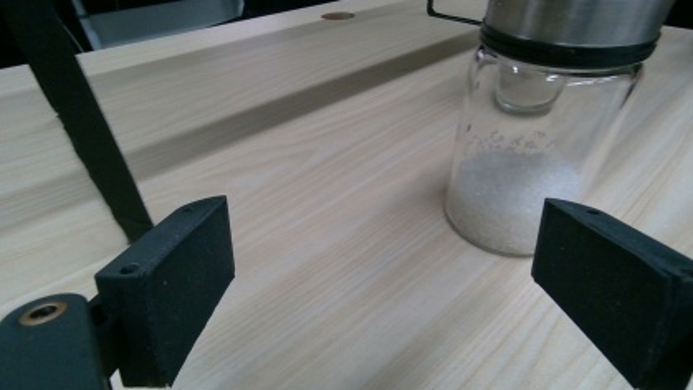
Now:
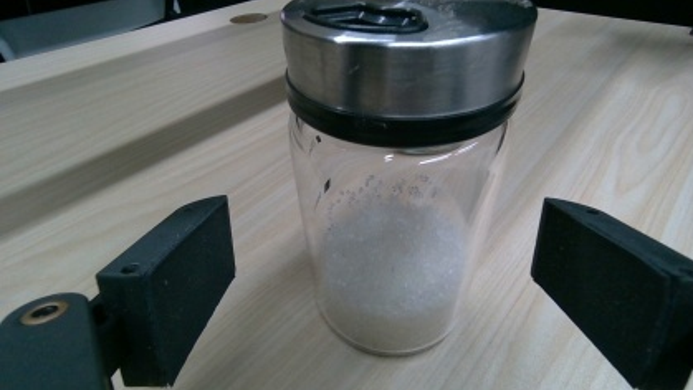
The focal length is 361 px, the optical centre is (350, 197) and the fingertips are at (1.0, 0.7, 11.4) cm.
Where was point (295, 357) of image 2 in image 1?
[436, 251]
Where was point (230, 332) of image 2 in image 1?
[380, 234]
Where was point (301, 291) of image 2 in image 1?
[433, 212]
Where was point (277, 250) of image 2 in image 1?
[406, 185]
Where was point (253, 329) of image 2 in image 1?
[399, 233]
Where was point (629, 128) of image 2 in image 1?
out of view
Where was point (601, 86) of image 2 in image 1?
[681, 85]
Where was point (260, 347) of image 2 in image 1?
[408, 243]
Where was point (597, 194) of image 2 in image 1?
[679, 167]
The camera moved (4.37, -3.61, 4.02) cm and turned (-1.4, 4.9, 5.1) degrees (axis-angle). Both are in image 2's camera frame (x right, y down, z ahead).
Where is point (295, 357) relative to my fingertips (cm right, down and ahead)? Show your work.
In image 1: (436, 251)
Lens distortion: small
Corrected for the turn = (436, 251) rotated by (1.4, -4.9, -5.1) degrees = (408, 235)
Shift in y = 235 - 357 = -122 px
Pixels from centre = 235 - 197 = 38 px
Depth = (focal length × move down - pixels from centre × move ahead) / shift = (361 × (-3.61) - 38 × 4.02) / (-122) = (-1303.21 - 152.76) / (-122) = -1455.97 / (-122) = 11.9 cm
Right of the camera = (x - centre x) × depth / focal length = (295 - 350) × 11.9 / 361 = -1.8 cm
Down from the camera = (y - centre y) × depth / focal length = (357 - 197) × 11.9 / 361 = 5.3 cm
From the fingertips = (right, down, depth) - fingertips = (-1.8, 5.3, 11.9) - (1.0, 0.7, 11.4) = (-2.8, 4.6, 0.5) cm
Would the fingertips close on that exact spot? no
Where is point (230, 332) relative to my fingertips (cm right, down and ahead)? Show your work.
In image 1: (380, 234)
Lens distortion: small
Corrected for the turn = (380, 234) rotated by (1.4, -4.9, -5.1) degrees = (352, 224)
Shift in x = 352 - 230 = 122 px
Pixels from centre = 352 - 350 = 2 px
Depth = (focal length × move right - pixels from centre × move ahead) / shift = (361 × 4.37 - 2 × 4.02) / 122 = (1577.57 - 8.04) / 122 = 1569.53 / 122 = 12.9 cm
Right of the camera = (x - centre x) × depth / focal length = (230 - 350) × 12.9 / 361 = -4.3 cm
Down from the camera = (y - centre y) × depth / focal length = (332 - 197) × 12.9 / 361 = 4.8 cm
From the fingertips = (right, down, depth) - fingertips = (-4.3, 4.8, 12.9) - (1.0, 0.7, 11.4) = (-5.3, 4.1, 1.5) cm
Would the fingertips close on that exact spot? no
